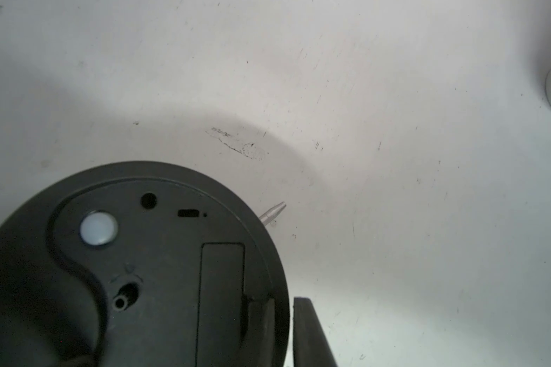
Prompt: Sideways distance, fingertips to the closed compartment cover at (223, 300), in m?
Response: left: 0.016 m

